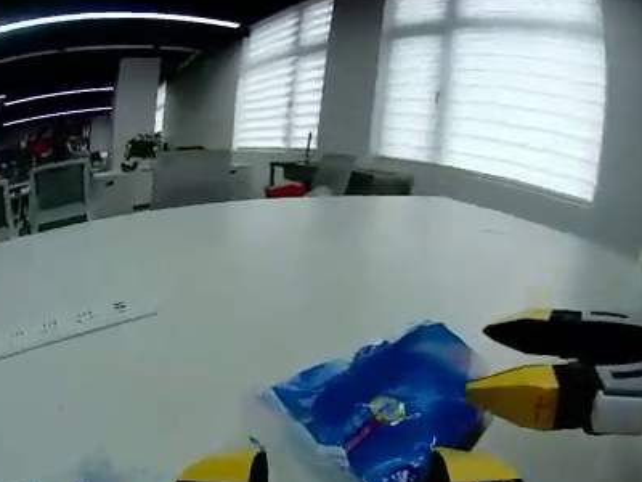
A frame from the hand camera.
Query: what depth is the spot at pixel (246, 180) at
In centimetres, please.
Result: 320.3
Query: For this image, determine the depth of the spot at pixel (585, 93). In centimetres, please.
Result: 137.1
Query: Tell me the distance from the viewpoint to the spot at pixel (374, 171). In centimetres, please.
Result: 254.6
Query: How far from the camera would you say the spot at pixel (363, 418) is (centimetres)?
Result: 14.4
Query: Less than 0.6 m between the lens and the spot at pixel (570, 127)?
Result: no
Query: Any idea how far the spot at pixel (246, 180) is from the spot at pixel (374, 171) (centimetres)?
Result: 129.8
